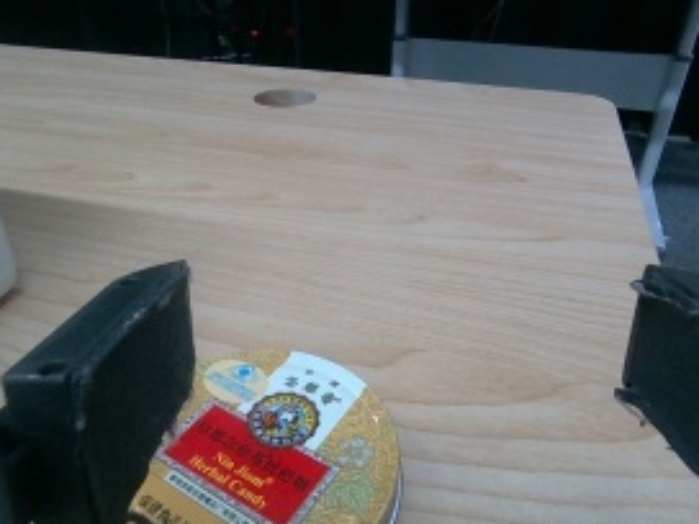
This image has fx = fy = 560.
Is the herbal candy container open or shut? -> Shut
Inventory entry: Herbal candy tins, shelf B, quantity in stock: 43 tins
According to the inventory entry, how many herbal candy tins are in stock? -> There are 43 tins in stock.
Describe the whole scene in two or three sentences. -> A gold candy tin with a red and white label sits on a light wood-grain table, between two dark gripper fingers. The table has a hole near its far edge, and part of a pale object shows at the left edge. Behind the table the background is mostly dark, with a pale metal frame on the right.
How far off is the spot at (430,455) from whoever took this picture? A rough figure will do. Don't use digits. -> sixteen centimetres
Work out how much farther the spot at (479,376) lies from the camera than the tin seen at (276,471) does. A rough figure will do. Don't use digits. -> six centimetres
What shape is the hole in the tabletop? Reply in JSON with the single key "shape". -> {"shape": "round"}
